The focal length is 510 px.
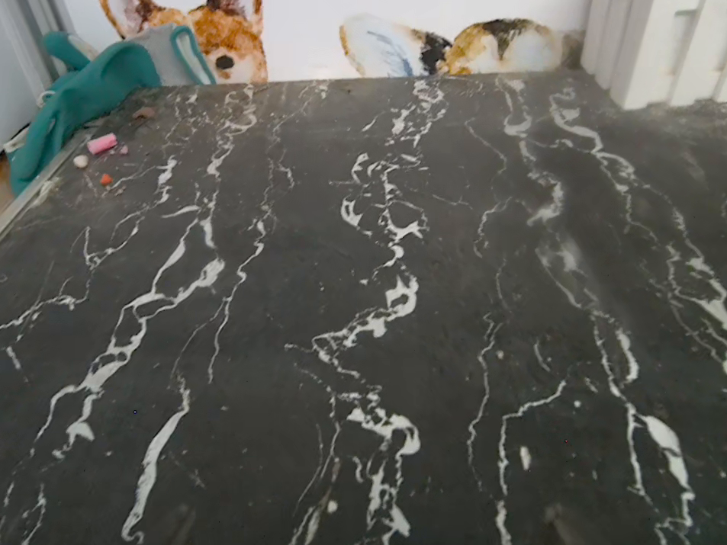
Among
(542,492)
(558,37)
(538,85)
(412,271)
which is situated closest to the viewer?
(542,492)

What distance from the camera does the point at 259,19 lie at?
0.46 metres

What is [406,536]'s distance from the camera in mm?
180

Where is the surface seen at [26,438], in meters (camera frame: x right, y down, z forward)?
(-0.138, 0.063, 0.218)

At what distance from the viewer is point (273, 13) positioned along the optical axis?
45.2cm

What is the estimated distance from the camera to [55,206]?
0.34 metres

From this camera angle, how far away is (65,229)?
0.32 metres

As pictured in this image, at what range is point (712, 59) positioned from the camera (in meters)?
0.36

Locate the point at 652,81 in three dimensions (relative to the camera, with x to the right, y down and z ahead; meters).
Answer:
(0.216, -0.134, 0.370)

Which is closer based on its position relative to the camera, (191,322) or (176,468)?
(176,468)

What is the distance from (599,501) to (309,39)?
1.372 feet

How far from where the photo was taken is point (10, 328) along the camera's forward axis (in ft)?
0.86

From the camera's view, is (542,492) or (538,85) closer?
(542,492)

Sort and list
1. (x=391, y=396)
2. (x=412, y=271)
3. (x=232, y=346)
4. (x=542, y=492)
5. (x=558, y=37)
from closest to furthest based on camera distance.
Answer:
(x=542, y=492) < (x=391, y=396) < (x=232, y=346) < (x=412, y=271) < (x=558, y=37)

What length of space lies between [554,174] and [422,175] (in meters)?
0.09

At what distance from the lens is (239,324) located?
25.4 cm

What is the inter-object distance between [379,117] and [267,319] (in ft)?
0.69

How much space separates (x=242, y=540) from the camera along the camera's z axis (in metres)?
0.18

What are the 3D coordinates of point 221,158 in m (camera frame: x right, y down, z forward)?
(-0.103, -0.078, 0.371)

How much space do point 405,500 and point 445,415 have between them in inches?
1.45

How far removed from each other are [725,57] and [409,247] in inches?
11.28

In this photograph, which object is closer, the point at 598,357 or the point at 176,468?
the point at 176,468

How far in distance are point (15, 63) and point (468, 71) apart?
1.299 feet
